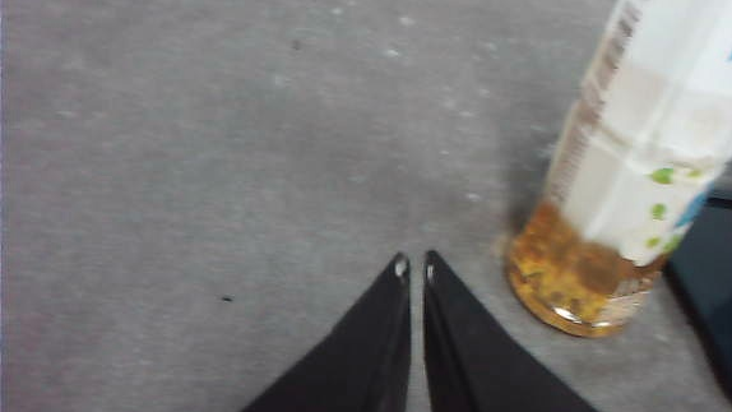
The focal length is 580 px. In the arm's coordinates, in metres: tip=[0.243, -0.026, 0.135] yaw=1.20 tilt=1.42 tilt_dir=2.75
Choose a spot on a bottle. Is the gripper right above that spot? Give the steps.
Bottle: at (709, 21)
Going straight down, the gripper lands: below the picture
Error right in the picture: about 0.086 m
Error up in the picture: about 0.086 m
Picture right, in the arm's axes = (cos(yaw), sin(yaw)) = (cos(1.20), sin(1.20)) = (0.362, 0.932)
Picture up, in the arm's axes = (-sin(yaw), cos(yaw)) = (-0.932, 0.362)
Move = error right * picture right + error up * picture up = 0.086 * (0.362, 0.932) + 0.086 * (-0.932, 0.362) = (-0.049, 0.111) m
Goal = tip + move = (0.243, -0.026) + (-0.049, 0.111) = (0.194, 0.085) m
Length of the move = sqrt((-0.049)^2 + 0.111^2) = 0.121 m
Lined up (within 0.02 m)? 0.121 >= 0.02, so no
